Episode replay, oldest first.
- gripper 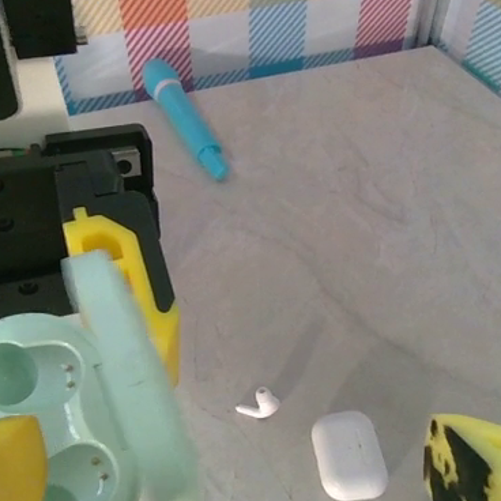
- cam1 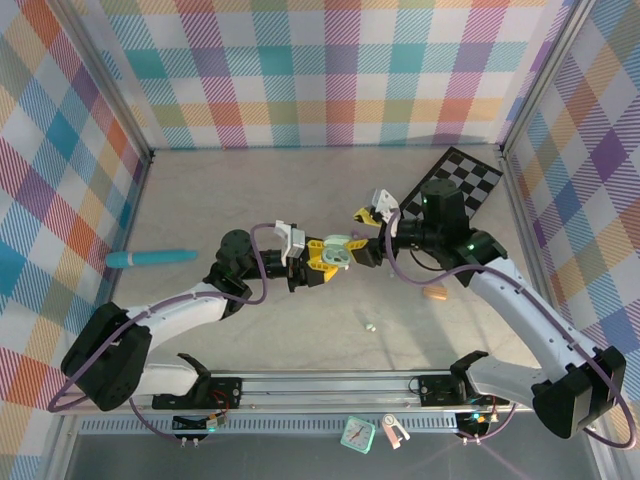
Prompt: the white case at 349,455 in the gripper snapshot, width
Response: That'd be about 1.7 inches.

